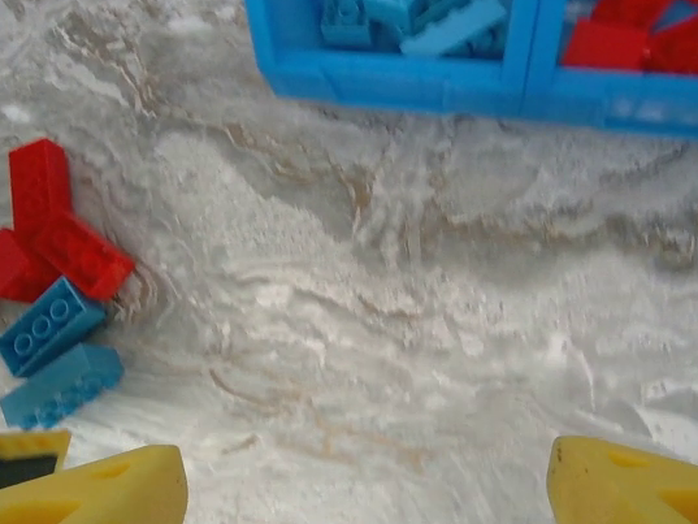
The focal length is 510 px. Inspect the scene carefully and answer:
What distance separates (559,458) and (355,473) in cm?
21.5

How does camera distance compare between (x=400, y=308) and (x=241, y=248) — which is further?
(x=241, y=248)

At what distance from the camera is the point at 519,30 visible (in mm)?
241

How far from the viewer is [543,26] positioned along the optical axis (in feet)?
0.774

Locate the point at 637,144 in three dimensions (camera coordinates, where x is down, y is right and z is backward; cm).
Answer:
(-6.9, 17.0, -29.4)

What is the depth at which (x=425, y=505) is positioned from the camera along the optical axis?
27.1 cm

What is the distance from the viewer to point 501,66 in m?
0.263

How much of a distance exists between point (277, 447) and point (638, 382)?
0.669 feet

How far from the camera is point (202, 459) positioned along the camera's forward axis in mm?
305

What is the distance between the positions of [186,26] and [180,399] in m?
0.279

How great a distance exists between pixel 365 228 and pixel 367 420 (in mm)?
116

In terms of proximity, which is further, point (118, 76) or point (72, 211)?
point (118, 76)

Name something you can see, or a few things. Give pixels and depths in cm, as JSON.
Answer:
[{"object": "blue bin", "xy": [398, 79], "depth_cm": 28.1}]

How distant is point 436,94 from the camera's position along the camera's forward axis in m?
0.285

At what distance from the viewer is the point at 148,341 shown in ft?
1.095

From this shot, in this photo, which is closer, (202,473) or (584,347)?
(584,347)

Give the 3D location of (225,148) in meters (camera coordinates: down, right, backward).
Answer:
(-0.079, -0.086, -0.358)

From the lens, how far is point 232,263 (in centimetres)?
33.4
